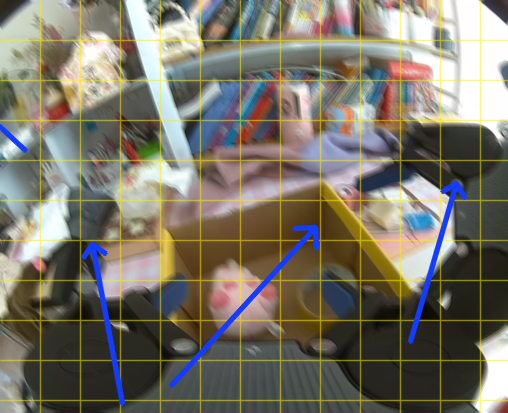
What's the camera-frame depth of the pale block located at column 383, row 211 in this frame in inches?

14.7

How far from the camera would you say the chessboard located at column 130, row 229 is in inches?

17.3

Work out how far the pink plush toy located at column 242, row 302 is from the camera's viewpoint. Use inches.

10.3

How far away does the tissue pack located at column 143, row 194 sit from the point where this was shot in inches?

16.3

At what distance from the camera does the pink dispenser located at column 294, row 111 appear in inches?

20.7

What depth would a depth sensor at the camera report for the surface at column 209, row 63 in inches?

25.2

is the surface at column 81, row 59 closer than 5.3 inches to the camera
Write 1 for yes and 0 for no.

0

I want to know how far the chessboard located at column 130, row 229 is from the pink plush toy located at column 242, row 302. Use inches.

12.2

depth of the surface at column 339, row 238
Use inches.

12.6

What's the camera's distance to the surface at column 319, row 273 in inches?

12.4

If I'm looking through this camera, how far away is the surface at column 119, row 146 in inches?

28.0

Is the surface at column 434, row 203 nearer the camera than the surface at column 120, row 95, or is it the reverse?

surface at column 434, row 203

